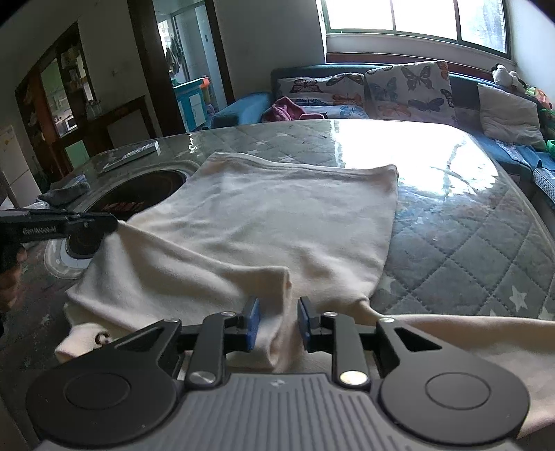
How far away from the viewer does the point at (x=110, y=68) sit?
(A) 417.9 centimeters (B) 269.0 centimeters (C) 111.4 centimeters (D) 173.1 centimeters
D
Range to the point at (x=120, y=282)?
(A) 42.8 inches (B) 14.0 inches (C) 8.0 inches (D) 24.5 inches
C
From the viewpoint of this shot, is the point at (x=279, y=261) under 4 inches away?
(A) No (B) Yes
A
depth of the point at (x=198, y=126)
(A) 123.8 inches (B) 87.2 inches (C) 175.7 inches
A
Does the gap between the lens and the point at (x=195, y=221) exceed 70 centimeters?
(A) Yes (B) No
B
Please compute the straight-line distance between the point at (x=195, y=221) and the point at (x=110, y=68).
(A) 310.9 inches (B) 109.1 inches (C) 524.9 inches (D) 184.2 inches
B
